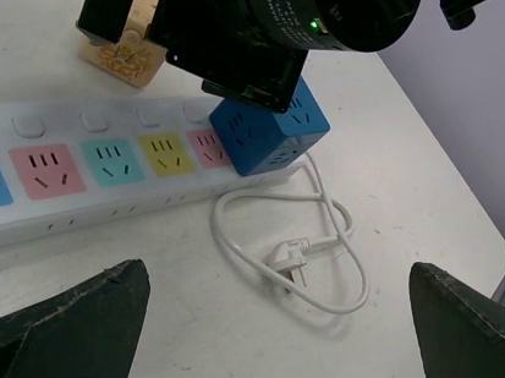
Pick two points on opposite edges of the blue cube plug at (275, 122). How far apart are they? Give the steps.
True size: about 8.0 cm
Endpoints: (225, 149), (315, 102)
Size in the image = sqrt((315 - 225)^2 + (149 - 102)^2) = 102 px
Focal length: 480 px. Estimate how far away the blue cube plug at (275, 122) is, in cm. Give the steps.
Depth = focal length * true size / size in the image = 480 * 8.0 / 102 = 37.6 cm
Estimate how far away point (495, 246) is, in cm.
68.6
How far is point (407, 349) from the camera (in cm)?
45.8
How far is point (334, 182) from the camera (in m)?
0.506
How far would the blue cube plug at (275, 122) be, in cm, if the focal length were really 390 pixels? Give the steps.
Depth = focal length * true size / size in the image = 390 * 8.0 / 102 = 30.6 cm
